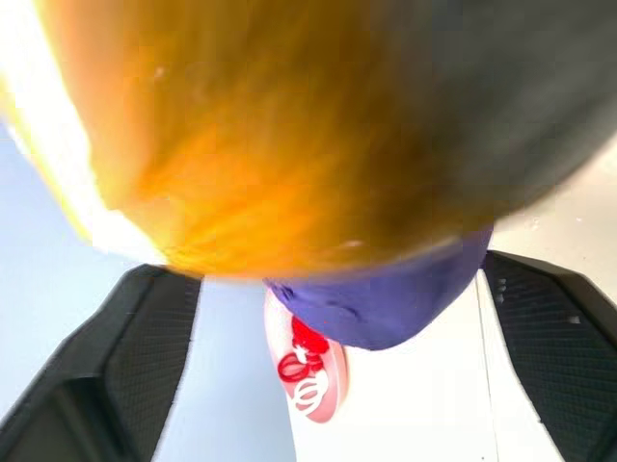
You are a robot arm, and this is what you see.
(1) If you measured from the camera, would the spot at <514, 359> or the spot at <286, 80> be closer? Answer in JSON.
Solution: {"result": "spot at <286, 80>"}
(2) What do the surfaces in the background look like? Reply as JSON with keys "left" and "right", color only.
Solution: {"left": "pale blue-grey", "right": "off-white"}
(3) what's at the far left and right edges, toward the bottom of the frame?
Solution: dark gripper fingers
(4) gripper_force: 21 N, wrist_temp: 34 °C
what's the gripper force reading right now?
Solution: 21 N
(5) How far does the camera sit from the spot at <564, 407>, in centimeters? Answer in JSON.
Solution: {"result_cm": 7.1}
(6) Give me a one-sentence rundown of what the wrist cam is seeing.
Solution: A blurry orange and dark object fills the top of the view very close to the camera, with a purple item below it, a pink oval item holding red and white pieces on a pale surface, and dark gripper fingers at both sides.
(7) Tell me: the spot at <564, 316> or the pink dish at <314, 379>, which is nearer the camera? Answer in JSON.
Solution: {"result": "spot at <564, 316>"}
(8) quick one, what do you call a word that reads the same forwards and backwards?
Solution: It's called a palindrome.
(9) Please determine whether the spot at <195, 126> is closer to the camera than the spot at <449, 294>. Answer in JSON.
Solution: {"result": true}
